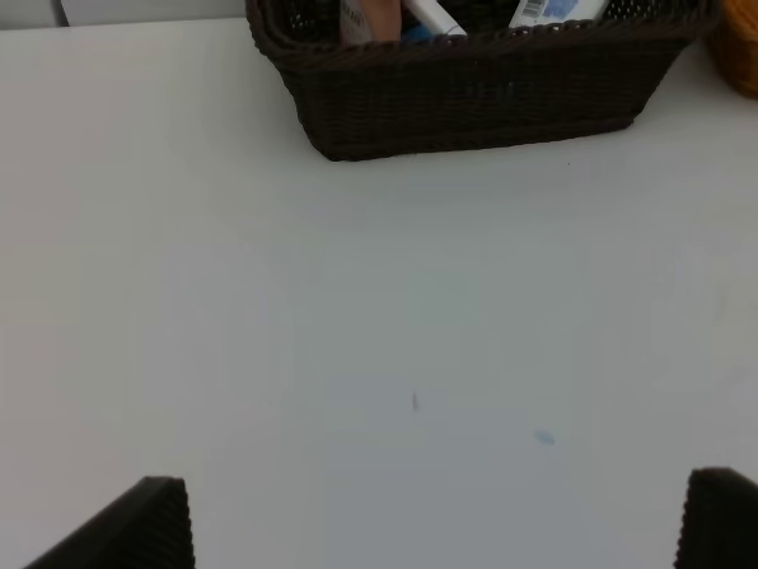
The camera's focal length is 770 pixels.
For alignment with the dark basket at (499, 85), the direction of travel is right.
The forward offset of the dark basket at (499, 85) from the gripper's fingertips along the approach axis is 375 mm.
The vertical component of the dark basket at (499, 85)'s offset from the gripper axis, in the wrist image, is 18 mm up.
